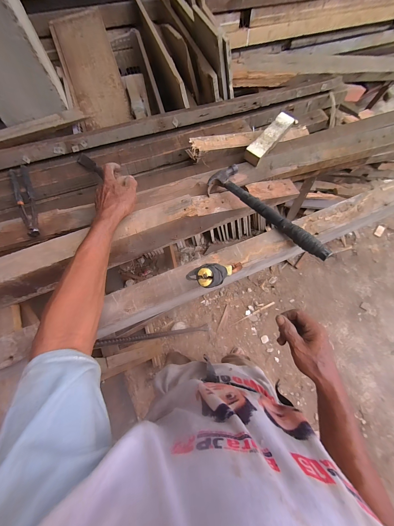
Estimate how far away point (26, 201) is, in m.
0.529
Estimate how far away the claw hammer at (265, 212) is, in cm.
46.9
